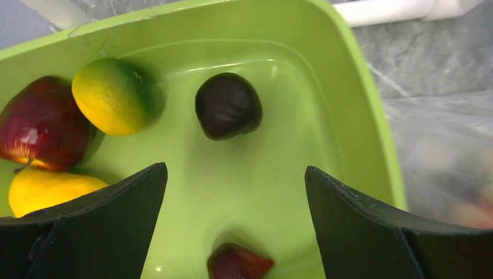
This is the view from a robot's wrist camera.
To reach the yellow fruit at column 46, row 189 starting at the dark maroon fruit at column 228, row 106, which would be the wrong way to move in the image, left or right? -> right
If the box drawn around the dark maroon fruit at column 228, row 106 is expanded until it covers the yellow fruit at column 46, row 189 too, which vertical edge of the box stays where it was, the left or right one? -> right
